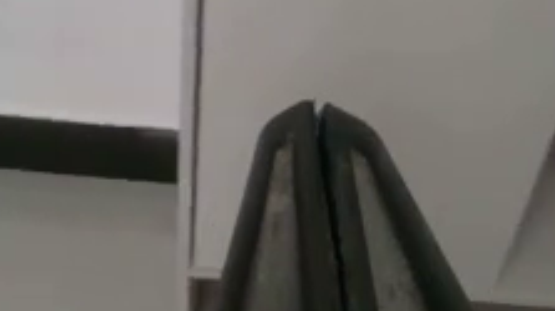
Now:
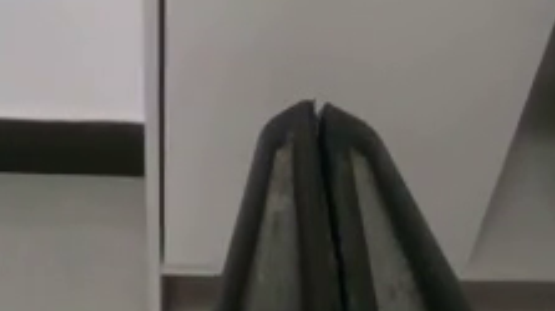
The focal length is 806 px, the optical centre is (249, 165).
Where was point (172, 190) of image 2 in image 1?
[203, 196]
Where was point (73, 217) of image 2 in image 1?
[112, 220]
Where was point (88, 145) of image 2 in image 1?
[129, 150]
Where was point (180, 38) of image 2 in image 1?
[217, 46]
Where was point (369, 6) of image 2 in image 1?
[402, 23]
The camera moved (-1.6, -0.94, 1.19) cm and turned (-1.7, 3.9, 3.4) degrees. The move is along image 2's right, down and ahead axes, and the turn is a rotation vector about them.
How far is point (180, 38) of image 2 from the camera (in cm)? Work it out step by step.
In image 1: (217, 46)
Lens distortion: small
Corrected for the turn = (217, 46) rotated by (1.7, -3.9, -3.4) degrees = (154, 25)
Shift in x = 154 - 180 = -26 px
Pixels from centre = 154 - 249 = -95 px
Depth = (focal length * move right - pixels from centre * move ahead) / shift = (806 * (-1.6) - (-95) * 1.19) / (-26) = (-1289.6 - (-113.05)) / (-26) = -1176.55 / (-26) = 45.3 cm
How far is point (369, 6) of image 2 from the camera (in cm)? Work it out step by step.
In image 1: (402, 23)
Lens distortion: small
Corrected for the turn = (402, 23) rotated by (1.7, -3.9, -3.4) degrees = (337, -7)
Shift in x = 337 - 369 = -32 px
Pixels from centre = 337 - 249 = 88 px
Depth = (focal length * move right - pixels from centre * move ahead) / shift = (806 * (-1.6) - 88 * 1.19) / (-32) = (-1289.6 - 104.72) / (-32) = -1394.32 / (-32) = 43.6 cm
